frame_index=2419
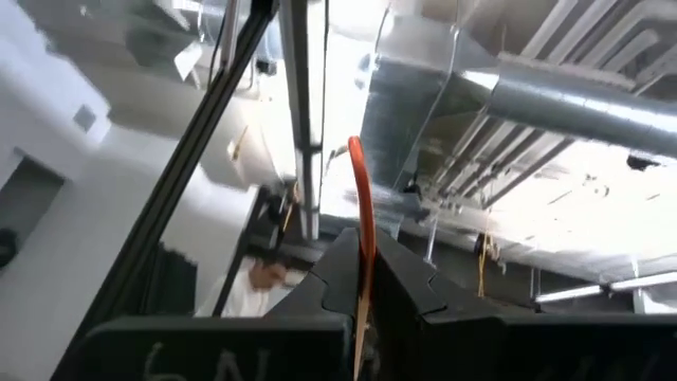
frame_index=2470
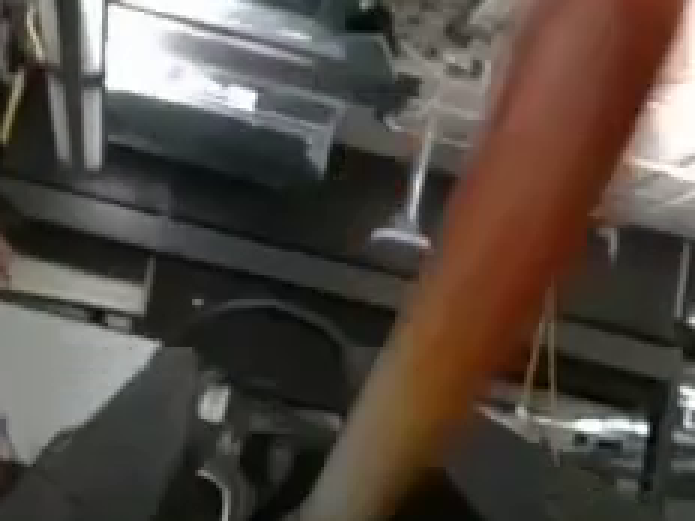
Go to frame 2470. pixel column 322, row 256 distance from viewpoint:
477 centimeters
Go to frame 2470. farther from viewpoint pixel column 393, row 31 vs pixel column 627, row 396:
Pixel column 627, row 396
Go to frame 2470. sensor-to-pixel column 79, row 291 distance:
430 centimeters
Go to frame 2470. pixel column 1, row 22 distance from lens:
405 centimeters
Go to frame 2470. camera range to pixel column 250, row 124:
434 centimeters
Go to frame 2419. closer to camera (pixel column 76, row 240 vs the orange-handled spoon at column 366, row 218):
The orange-handled spoon at column 366, row 218
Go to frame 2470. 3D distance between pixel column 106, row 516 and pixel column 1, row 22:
438 centimeters
